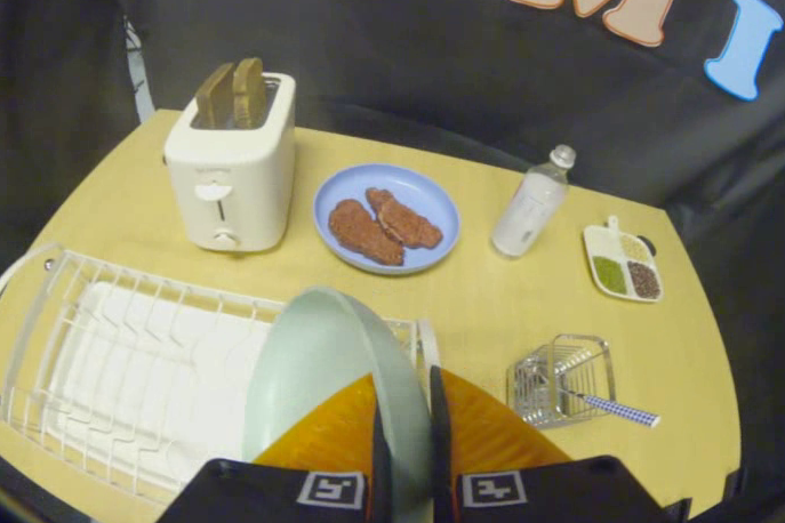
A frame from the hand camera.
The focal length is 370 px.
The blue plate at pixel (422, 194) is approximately 204 millimetres in width.
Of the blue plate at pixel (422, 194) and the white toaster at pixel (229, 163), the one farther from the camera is the blue plate.
